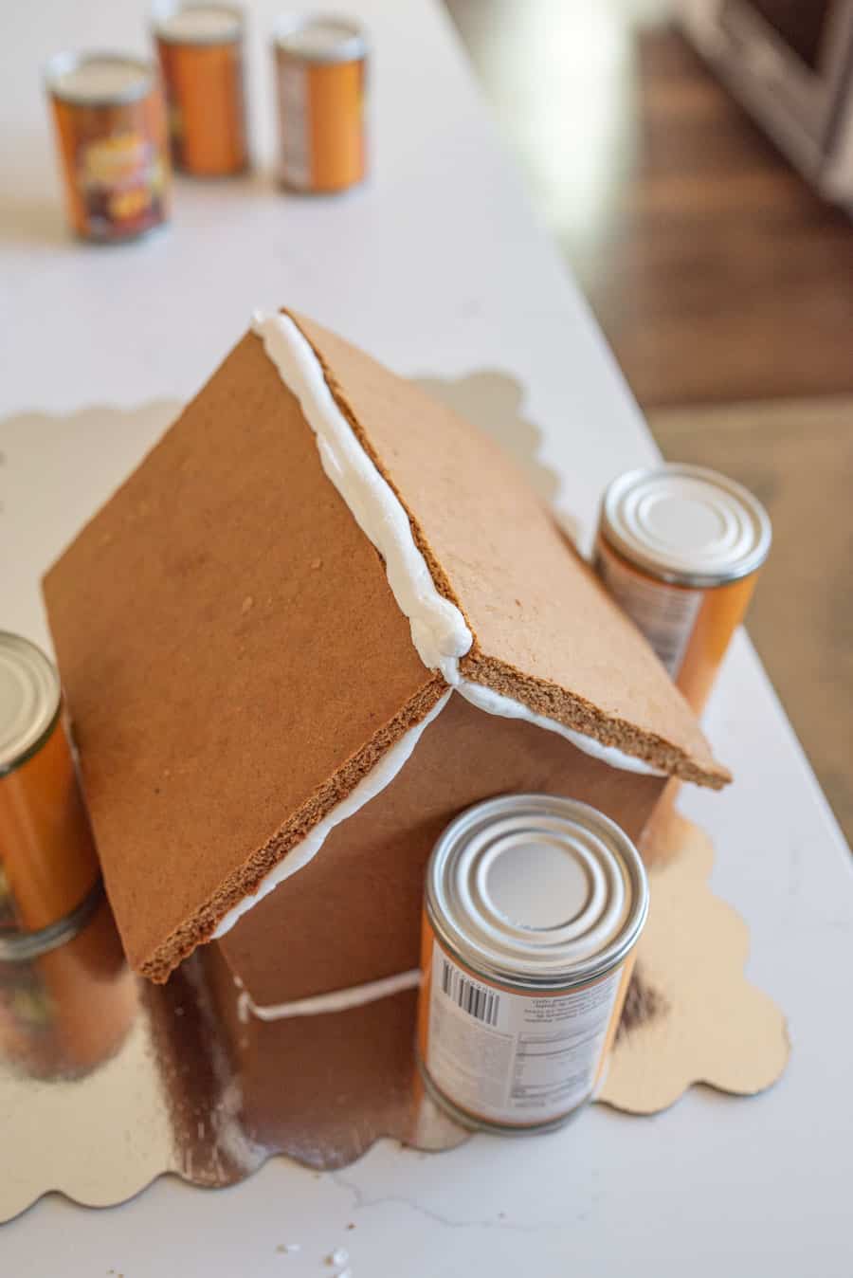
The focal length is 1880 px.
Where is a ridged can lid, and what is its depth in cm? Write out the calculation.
Location: (536, 891)
Edges: (426, 873), (646, 909)
Span in pixels = sqrt((646 - 426)^2 + (909 - 873)^2) = 223 px
Physical span: about 7.8 cm
Depth = focal length * physical span / span in pixels = 1880 * 7.8 / 223 = 65.8 cm
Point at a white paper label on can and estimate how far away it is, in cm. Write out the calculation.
Location: (515, 1044)
Edges: (428, 1034), (602, 1052)
Span in pixels = sqrt((602 - 428)^2 + (1052 - 1034)^2) = 175 px
Physical span: about 6.2 cm
Depth = focal length * physical span / span in pixels = 1880 * 6.2 / 175 = 66.6 cm
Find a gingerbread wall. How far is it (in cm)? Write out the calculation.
Location: (399, 845)
Edges: (238, 976), (567, 741)
Span in pixels = sqrt((567 - 238)^2 + (976 - 741)^2) = 404 px
Physical span: about 15.0 cm
Depth = focal length * physical span / span in pixels = 1880 * 15.0 / 404 = 69.8 cm
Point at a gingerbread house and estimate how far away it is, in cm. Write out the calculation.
Location: (335, 670)
Edges: (248, 997), (407, 384)
Span in pixels = sqrt((407 - 248)^2 + (997 - 384)^2) = 633 px
Physical span: about 23.5 cm
Depth = focal length * physical span / span in pixels = 1880 * 23.5 / 633 = 69.8 cm
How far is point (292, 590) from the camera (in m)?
0.691
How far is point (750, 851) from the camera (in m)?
0.799
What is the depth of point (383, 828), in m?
0.680
